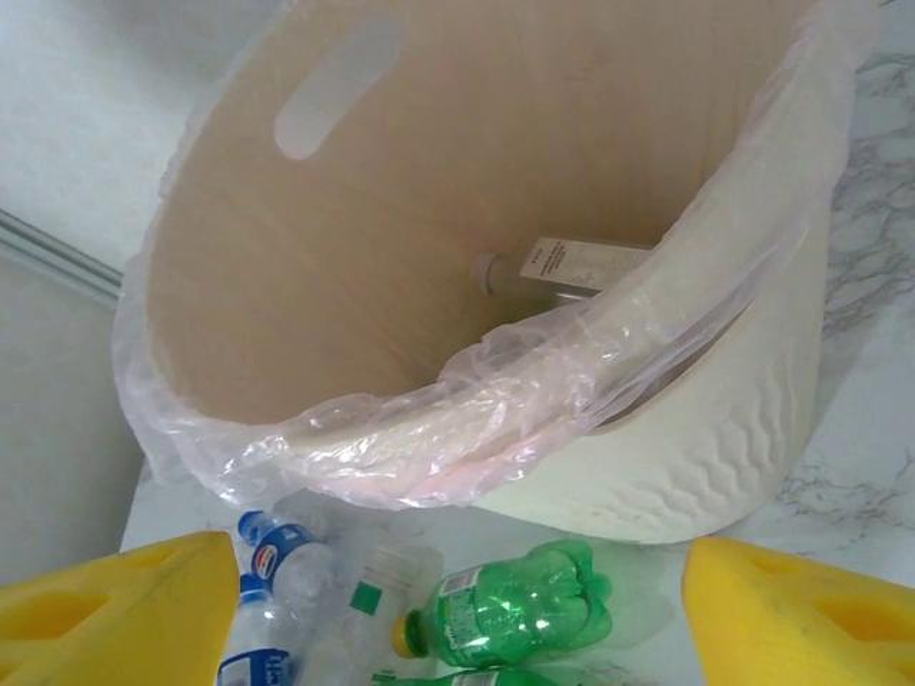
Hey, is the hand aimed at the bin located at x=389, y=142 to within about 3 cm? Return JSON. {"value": false}
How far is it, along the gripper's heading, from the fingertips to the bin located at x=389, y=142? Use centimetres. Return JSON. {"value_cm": 27.5}
